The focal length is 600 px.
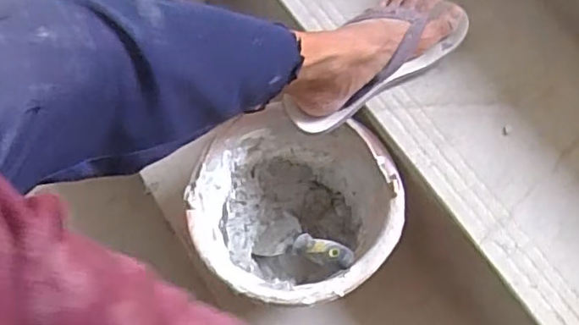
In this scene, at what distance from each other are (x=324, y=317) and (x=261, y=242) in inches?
5.40

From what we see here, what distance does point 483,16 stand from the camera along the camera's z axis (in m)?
0.784

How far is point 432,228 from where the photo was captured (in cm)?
82.0

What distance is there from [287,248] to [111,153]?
0.355m

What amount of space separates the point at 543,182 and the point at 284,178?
0.344m

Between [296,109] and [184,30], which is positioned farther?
[296,109]

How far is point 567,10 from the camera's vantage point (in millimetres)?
746

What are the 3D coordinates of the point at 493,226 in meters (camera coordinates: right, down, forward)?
(0.232, 0.073, 0.680)

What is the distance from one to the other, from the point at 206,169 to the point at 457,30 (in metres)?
0.354

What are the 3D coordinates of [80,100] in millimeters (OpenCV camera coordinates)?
(-145, -43, 415)

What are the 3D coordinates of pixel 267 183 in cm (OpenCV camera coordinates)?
(-3.2, 3.0, 86.4)

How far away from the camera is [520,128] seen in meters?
0.726

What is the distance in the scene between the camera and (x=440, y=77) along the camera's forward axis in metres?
0.758

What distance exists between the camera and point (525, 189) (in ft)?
2.287

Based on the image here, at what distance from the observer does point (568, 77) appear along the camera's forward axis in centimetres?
74.0

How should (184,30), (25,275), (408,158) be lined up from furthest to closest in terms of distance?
(408,158) > (184,30) > (25,275)

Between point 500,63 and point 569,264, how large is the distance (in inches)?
10.38

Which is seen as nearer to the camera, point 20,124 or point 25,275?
point 25,275

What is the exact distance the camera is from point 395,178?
2.368 ft

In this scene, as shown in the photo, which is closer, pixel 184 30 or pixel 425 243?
pixel 184 30

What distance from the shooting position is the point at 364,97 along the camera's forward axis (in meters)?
0.739

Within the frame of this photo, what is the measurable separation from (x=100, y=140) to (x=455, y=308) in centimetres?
56.4

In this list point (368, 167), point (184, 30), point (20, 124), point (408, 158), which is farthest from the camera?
point (368, 167)
